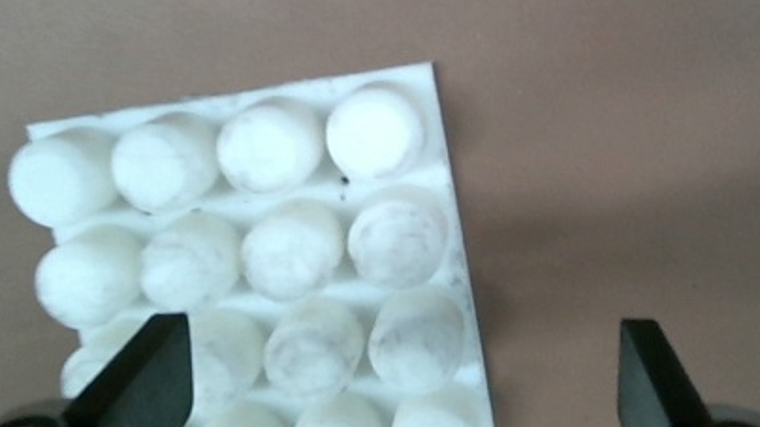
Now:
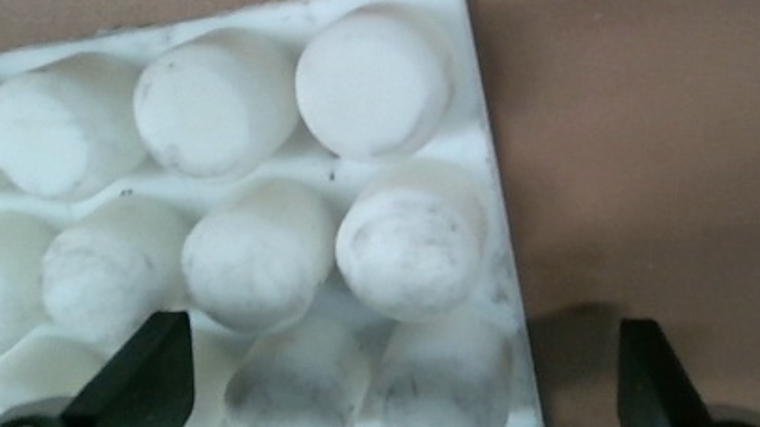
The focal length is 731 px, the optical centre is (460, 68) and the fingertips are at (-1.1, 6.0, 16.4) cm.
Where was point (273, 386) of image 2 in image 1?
[301, 340]
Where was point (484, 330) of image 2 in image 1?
[444, 301]
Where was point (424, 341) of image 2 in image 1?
[405, 305]
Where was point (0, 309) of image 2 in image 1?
[110, 289]
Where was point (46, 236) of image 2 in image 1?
[137, 240]
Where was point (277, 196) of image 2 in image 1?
[305, 210]
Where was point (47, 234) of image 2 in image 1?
[138, 239]
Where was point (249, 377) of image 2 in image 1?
[284, 334]
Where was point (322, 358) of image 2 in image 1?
[335, 320]
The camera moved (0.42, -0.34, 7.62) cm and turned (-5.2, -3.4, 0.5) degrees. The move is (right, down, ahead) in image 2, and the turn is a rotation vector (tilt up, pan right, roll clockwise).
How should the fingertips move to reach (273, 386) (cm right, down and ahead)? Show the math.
Match in image 1: (301, 340)
Lens distortion: small
Corrected for the turn = (301, 340) rotated by (5.2, 3.4, -0.5) degrees = (352, 265)
Shift in y = 265 − 386 = -121 px
Pixels from centre = 265 − 68 = 197 px
Depth = (focal length × move down − pixels from centre × move ahead) ÷ shift = (731 × (-0.34) − 197 × 7.62) ÷ (-121) = (-248.54 − 1501.14) ÷ (-121) = -1749.68 ÷ (-121) = 14.5 cm
Right of the camera = (x − centre x) × depth ÷ focal length = (273 − 460) × 14.5 ÷ 731 = -3.7 cm
Down from the camera = (y − centre y) × depth ÷ focal length = (386 − 68) × 14.5 ÷ 731 = 6.3 cm
From the fingertips = (right, down, depth) − fingertips = (-3.7, 6.3, 14.5) − (-1.1, 6.0, 16.4) = (-2.6, 0.3, -1.9) cm
Between the fingers? maybe
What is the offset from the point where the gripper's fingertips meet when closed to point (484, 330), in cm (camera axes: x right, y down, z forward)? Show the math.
Match in image 1: (444, 301)
Lens distortion: small
Corrected for the turn = (444, 301) rotated by (5.2, 3.4, -0.5) degrees = (489, 230)
Shift in y = 230 − 330 = -100 px
Pixels from centre = 230 − 68 = 162 px
Depth = (focal length × move down − pixels from centre × move ahead) ÷ shift = (731 × (-0.34) − 162 × 7.62) ÷ (-100) = (-248.54 − 1234.44) ÷ (-100) = -1482.98 ÷ (-100) = 14.8 cm
Right of the camera = (x − centre x) × depth ÷ focal length = (484 − 460) × 14.8 ÷ 731 = 0.5 cm
Down from the camera = (y − centre y) × depth ÷ focal length = (330 − 68) × 14.8 ÷ 731 = 5.3 cm
From the fingertips = (right, down, depth) − fingertips = (0.5, 5.3, 14.8) − (-1.1, 6.0, 16.4) = (1.6, -0.7, -1.6) cm
Between the fingers? yes
